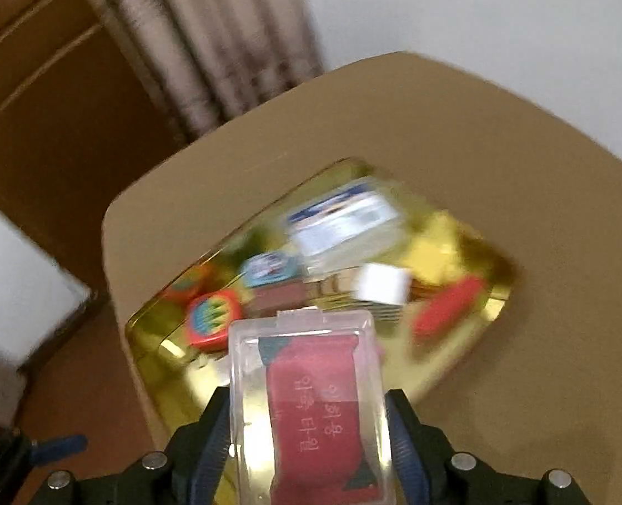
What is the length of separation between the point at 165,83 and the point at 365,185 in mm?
669

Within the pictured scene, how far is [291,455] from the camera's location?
0.302 ft

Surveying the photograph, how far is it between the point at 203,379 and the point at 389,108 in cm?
39.8

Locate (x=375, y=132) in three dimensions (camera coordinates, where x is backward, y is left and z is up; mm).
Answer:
(-401, -79, 149)

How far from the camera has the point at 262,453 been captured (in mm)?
93

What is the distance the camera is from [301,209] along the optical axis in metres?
0.287

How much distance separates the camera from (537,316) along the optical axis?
8.94 inches

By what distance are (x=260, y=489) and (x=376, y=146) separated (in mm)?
369

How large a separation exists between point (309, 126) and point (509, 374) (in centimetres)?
37.1

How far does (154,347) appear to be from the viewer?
25.6cm

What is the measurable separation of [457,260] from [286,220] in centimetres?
14.0

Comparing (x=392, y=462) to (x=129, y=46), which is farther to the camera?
(x=129, y=46)

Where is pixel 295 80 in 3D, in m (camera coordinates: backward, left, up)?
(-0.854, 0.040, 0.473)

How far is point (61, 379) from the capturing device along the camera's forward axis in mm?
1068

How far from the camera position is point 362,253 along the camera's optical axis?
0.267m

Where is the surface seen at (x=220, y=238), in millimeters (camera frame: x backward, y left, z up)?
(-348, 94, 15)

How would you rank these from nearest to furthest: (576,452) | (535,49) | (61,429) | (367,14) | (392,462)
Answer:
(392,462), (576,452), (535,49), (367,14), (61,429)

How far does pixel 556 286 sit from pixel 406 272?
13.9 cm

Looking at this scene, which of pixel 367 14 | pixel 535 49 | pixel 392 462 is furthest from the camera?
pixel 367 14

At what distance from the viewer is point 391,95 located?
454mm

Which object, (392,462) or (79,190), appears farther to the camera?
(79,190)

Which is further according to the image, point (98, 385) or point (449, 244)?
point (98, 385)

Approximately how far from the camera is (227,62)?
29.24 inches
